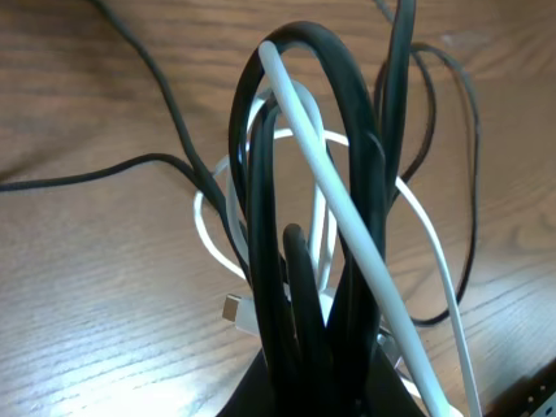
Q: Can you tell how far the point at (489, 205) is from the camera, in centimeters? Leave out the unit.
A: 46.2
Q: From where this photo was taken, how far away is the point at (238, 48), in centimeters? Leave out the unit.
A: 31.6
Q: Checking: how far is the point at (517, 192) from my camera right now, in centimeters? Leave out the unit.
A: 49.0
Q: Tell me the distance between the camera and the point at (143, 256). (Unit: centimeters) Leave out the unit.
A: 28.5
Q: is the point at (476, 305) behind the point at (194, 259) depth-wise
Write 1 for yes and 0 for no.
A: 1
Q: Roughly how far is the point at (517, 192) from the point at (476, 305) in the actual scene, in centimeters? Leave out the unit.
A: 15.3
